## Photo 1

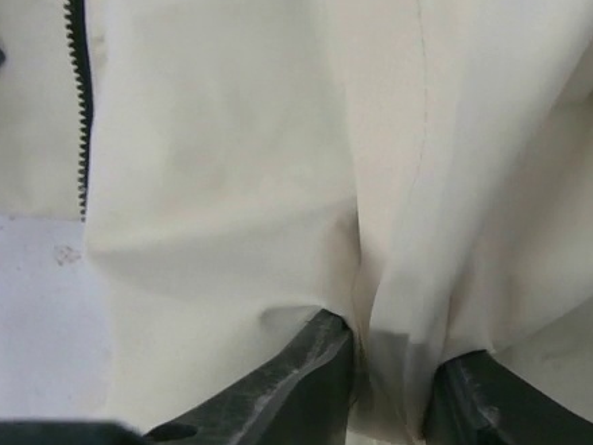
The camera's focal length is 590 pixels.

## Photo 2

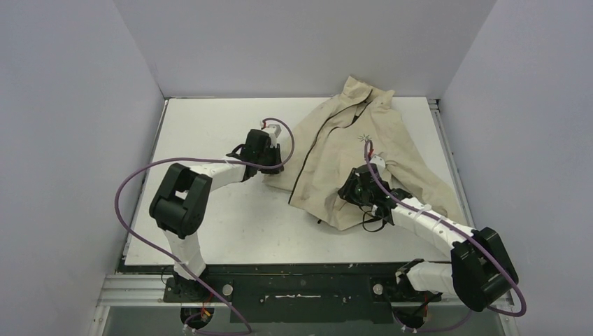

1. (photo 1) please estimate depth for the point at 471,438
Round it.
7 cm
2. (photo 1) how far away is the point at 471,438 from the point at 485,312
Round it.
7 cm
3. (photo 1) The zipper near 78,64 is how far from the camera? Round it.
27 cm
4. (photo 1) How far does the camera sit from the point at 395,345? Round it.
12 cm
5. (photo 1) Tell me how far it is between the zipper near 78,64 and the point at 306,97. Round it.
14 cm
